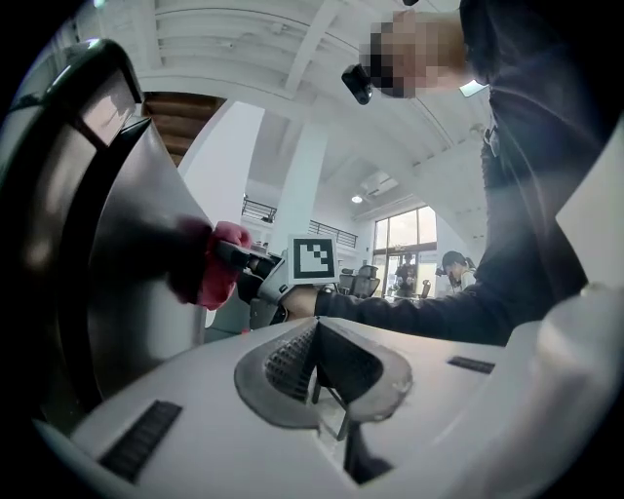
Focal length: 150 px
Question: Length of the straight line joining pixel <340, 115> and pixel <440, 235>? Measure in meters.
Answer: 5.00

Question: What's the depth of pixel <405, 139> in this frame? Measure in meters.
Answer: 1.43

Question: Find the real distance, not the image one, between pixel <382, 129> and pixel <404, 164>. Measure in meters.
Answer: 0.58

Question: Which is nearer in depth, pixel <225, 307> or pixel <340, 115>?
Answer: pixel <225, 307>

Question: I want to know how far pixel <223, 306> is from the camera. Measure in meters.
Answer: 1.05

